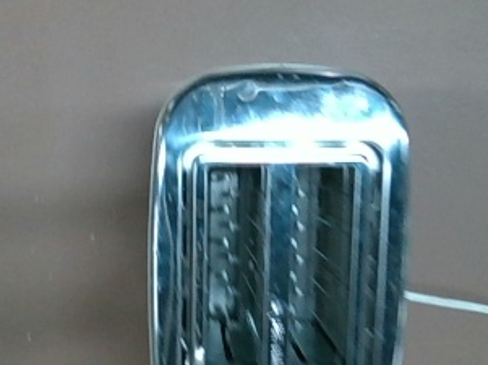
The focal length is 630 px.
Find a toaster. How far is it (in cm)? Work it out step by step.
Pixel: (281, 263)
Endpoints: (149, 266), (404, 274)
Apparent span = √((404 − 149)² + (274 − 266)²) = 255 px
True span ≈ 15.2 cm
Distance = focal length × true span ÷ apparent span = 630 × 15.2 ÷ 255 = 37.6 cm
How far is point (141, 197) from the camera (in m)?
0.55
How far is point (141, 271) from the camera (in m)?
0.56
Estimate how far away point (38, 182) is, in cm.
55.4
